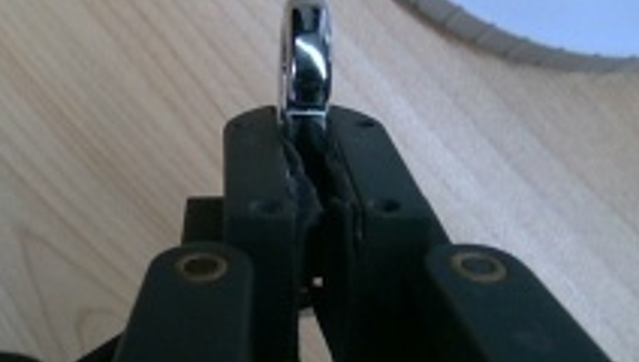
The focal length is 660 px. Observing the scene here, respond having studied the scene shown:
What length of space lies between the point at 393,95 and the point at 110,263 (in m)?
0.096

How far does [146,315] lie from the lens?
2.57 inches

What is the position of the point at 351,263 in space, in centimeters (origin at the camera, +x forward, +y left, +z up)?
(8.2, -0.4, -1.0)

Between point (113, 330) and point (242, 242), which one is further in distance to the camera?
point (113, 330)

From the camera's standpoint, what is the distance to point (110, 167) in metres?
0.185

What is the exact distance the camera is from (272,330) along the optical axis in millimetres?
81

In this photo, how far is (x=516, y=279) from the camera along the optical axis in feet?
0.246

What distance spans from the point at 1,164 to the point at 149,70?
2.01 inches

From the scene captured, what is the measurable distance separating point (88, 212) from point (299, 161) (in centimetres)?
10.2

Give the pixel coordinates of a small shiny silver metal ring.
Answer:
[305, 58]

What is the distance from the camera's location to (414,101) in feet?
0.644

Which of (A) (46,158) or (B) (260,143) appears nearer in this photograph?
(B) (260,143)

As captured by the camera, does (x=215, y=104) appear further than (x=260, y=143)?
Yes

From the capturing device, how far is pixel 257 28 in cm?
19.3

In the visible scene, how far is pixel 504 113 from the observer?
0.199 metres

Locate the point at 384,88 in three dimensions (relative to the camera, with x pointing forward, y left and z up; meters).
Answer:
(0.196, -0.019, 0.027)

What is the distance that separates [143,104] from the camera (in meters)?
0.188
